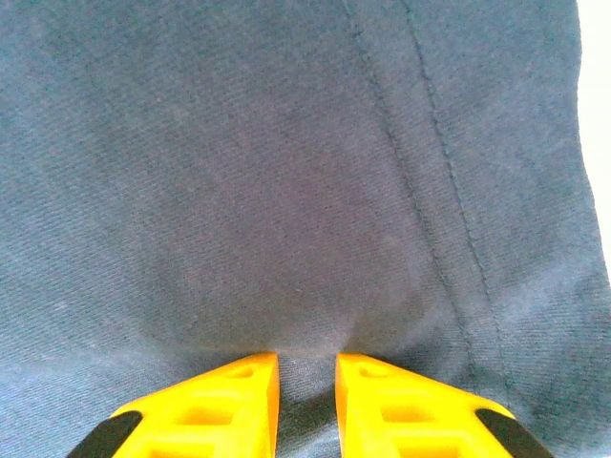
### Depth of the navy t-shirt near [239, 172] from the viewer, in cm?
5.8 cm

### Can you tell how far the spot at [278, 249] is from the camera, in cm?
6.5 cm

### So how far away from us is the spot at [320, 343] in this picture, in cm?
7.6 cm

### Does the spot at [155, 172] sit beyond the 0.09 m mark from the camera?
no

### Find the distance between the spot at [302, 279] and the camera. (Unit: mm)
68 mm

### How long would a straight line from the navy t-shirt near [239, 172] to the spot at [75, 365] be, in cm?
5.6 cm

